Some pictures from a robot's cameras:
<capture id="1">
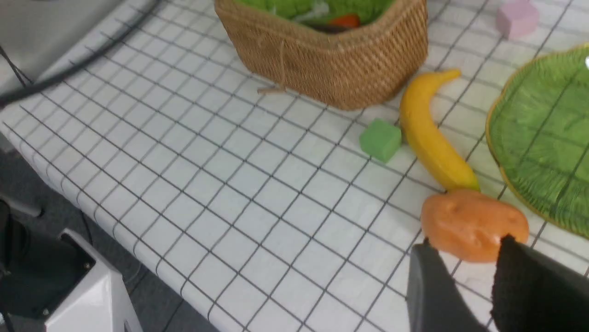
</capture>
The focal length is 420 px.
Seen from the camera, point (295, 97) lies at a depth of twenty-three inches.
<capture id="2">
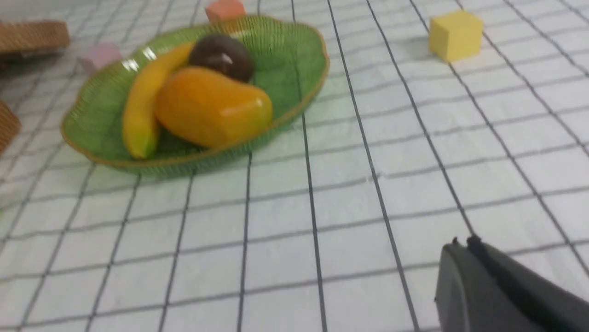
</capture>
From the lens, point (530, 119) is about twelve inches away.
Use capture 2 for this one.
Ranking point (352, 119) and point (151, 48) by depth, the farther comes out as point (151, 48).
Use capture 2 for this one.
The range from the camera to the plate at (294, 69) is sixteen inches.
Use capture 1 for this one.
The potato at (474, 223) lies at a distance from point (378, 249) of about four inches.
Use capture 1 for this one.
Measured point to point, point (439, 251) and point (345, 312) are four inches apart.
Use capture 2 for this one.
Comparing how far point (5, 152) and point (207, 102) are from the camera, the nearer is point (207, 102).
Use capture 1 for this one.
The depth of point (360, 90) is twenty inches.
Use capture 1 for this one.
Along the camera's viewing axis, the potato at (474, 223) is fourteen inches out.
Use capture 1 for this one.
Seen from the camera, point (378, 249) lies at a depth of seventeen inches.
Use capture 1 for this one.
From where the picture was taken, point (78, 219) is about sixty-one inches away.
